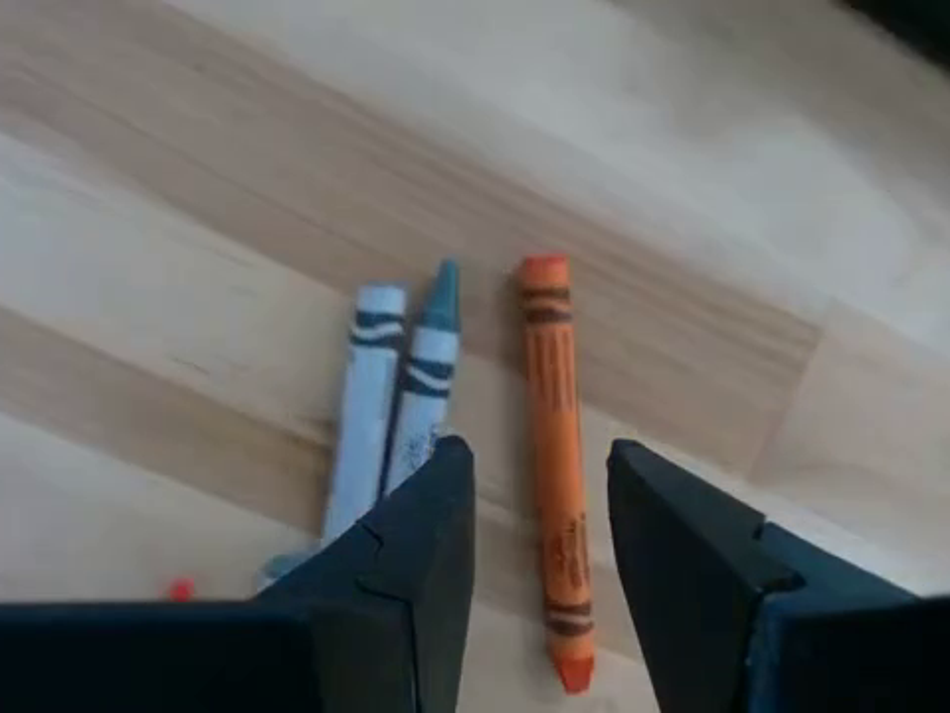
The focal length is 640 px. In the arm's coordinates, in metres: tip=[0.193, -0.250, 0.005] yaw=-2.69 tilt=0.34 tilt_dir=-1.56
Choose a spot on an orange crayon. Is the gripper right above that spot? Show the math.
Orange crayon: pixel (547, 456)
Going straight down, the gripper lands at: (535, 448)
Error right in the picture ~ 0.003 m
Error up in the picture ~ -0.001 m
Picture right, in the arm's axes = (cos(yaw), sin(yaw)) = (cos(-2.69), sin(-2.69)) = (-0.900, -0.436)
Picture up, in the arm's axes = (-sin(yaw), cos(yaw)) = (0.436, -0.900)
Move = error right * picture right + error up * picture up = 0.003 * (-0.900, -0.436) + (-0.001) * (0.436, -0.900) = (-0.003, 0.000) m
Target = tip + move = (0.193, -0.250) + (-0.003, 0.000) = (0.190, -0.250) m
Distance to move = sqrt((-0.003)**2 + 0.000**2) = 0.003 m
Lined up (within 0.02 m)? 0.003 < 0.02, so yes
